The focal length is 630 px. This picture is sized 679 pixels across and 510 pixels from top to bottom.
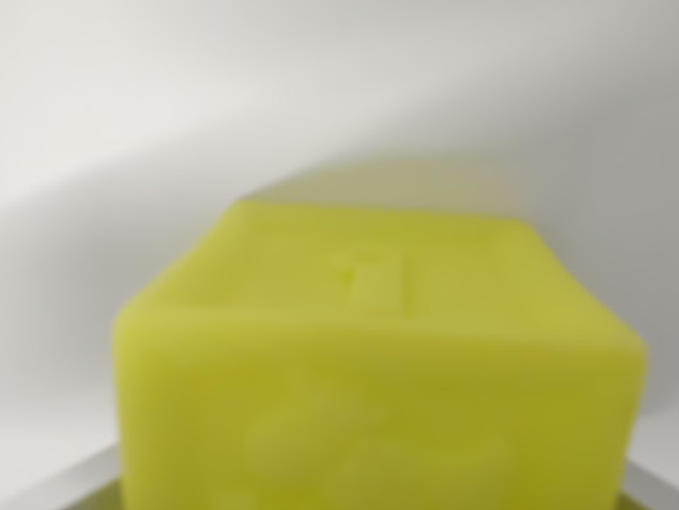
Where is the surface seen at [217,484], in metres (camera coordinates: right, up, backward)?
(-0.014, -0.026, -0.072)

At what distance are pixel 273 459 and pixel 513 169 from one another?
68mm

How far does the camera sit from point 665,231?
4.44 inches

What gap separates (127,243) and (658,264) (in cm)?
9.9

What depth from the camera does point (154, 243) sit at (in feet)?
0.390

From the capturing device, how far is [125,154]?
114 millimetres

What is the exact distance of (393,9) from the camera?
0.340 feet

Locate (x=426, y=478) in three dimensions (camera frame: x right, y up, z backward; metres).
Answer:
(0.010, -0.025, -0.070)

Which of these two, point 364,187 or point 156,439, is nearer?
point 156,439

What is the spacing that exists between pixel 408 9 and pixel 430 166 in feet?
0.087

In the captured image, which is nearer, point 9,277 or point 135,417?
point 135,417

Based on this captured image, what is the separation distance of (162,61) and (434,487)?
0.081 metres

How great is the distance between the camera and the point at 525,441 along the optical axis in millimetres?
69

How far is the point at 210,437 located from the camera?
0.070 meters

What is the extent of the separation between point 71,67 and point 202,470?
2.92 inches

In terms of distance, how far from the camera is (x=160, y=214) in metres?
0.117

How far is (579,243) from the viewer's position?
0.114m

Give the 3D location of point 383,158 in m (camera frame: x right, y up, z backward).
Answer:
(0.008, 0.017, -0.111)

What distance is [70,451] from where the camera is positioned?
0.134 m

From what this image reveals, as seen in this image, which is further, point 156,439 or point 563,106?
point 563,106
